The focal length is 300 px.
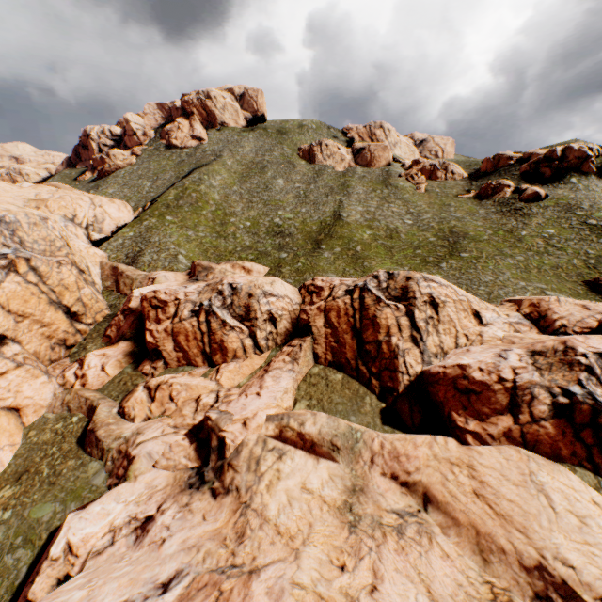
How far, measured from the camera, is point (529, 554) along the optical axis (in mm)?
13938

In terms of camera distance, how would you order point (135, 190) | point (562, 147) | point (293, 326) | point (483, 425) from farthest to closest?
1. point (135, 190)
2. point (562, 147)
3. point (293, 326)
4. point (483, 425)

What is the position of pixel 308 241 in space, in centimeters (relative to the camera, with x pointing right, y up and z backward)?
(121, 1028, -5178)

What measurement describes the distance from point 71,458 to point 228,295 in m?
18.6

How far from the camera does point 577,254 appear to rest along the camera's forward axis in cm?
3969

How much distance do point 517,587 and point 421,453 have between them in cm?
686

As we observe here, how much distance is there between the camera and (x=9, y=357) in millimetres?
27906

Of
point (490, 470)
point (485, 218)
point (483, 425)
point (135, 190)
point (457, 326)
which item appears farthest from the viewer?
point (135, 190)

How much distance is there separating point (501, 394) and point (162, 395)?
1054 inches

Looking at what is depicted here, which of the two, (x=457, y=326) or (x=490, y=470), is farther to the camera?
(x=457, y=326)

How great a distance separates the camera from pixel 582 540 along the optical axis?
14.1m

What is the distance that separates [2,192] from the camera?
4309 centimetres

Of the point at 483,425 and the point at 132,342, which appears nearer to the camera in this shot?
the point at 483,425

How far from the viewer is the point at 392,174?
7081 centimetres

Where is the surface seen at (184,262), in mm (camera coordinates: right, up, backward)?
(-18416, 6039, -47719)

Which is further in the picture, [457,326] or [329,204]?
[329,204]

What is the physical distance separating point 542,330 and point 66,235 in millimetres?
54694

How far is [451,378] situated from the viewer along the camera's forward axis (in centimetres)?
2156

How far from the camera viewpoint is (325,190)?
67.6m

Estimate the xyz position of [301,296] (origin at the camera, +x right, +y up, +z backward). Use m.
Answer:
(0.06, 0.50, -35.25)

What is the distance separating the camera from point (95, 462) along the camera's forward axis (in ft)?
75.0

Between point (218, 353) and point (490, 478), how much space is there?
2364 centimetres

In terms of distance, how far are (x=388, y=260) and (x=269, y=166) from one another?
48759 mm
